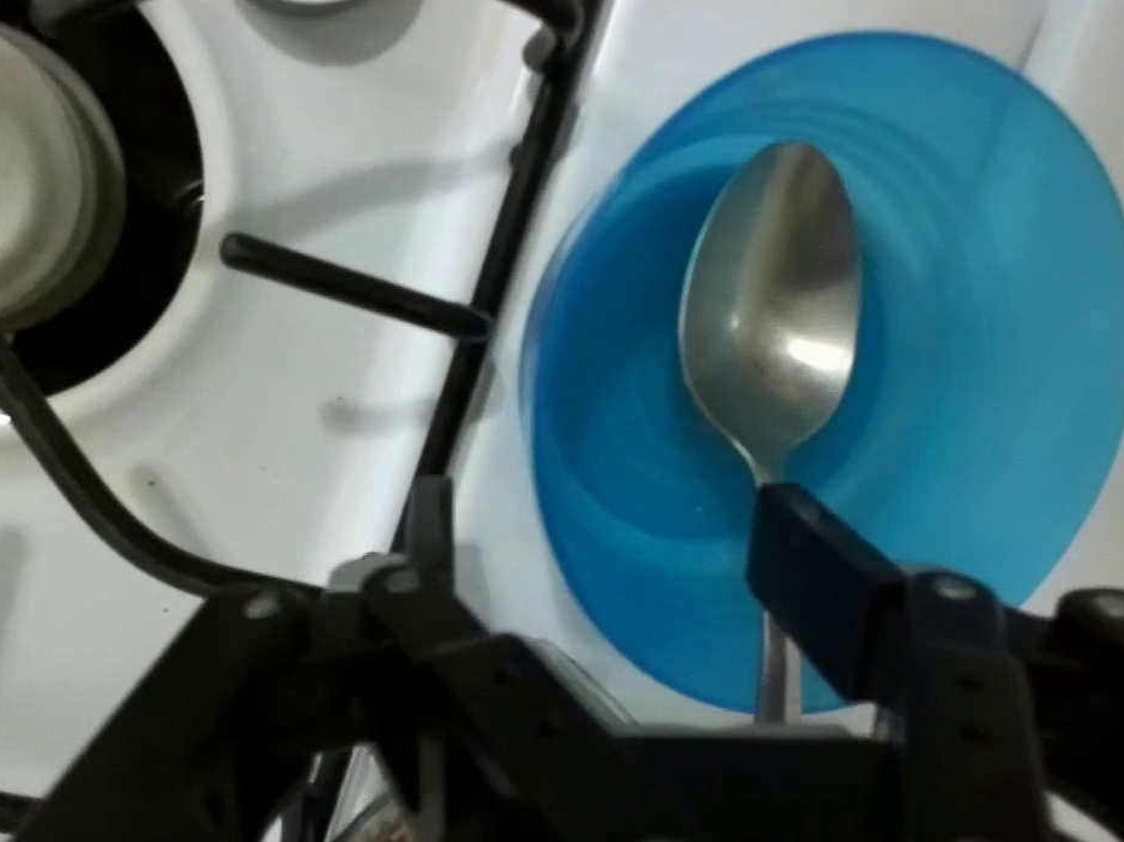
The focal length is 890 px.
### To grasp the spoon, what opening width is needed?
Approximately 1.5 inches.

### Give me the depth of the bowl at 956,461.
It's 7.9 inches away.

### What's the z-distance of the spoon from the camera?
Roughly 7.2 inches.

### How far does the spoon extend at its longest?
Somewhere around 2.7 inches.

